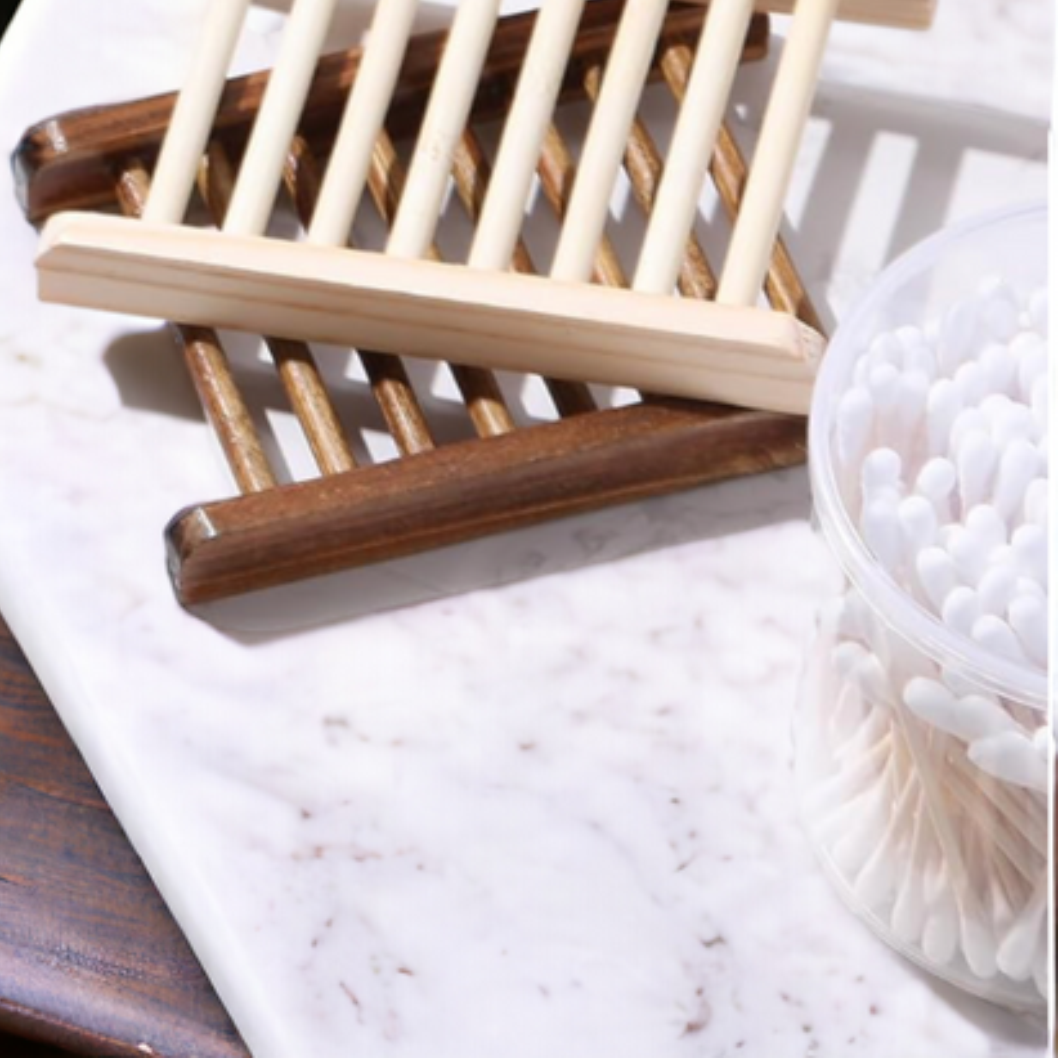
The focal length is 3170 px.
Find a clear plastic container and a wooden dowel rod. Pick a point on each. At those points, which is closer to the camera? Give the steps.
Clear plastic container: at (912, 670), depth ≈ 37.3 cm
Wooden dowel rod: at (778, 142), depth ≈ 44.5 cm
Compare the depths: 37.3 < 44.5
Closer to the camera: clear plastic container
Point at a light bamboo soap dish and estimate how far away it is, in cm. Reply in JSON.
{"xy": [472, 173], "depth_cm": 46.2}
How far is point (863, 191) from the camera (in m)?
0.48
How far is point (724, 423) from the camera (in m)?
0.43
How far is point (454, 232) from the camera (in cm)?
47.0
